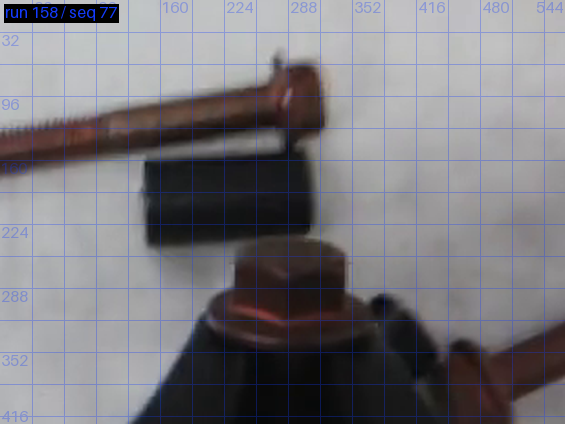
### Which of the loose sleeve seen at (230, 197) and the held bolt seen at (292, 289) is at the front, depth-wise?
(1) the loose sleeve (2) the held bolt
(2)

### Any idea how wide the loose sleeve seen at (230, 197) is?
0.015 metres

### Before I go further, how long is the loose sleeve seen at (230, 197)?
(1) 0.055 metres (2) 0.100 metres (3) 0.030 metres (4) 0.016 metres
(3)

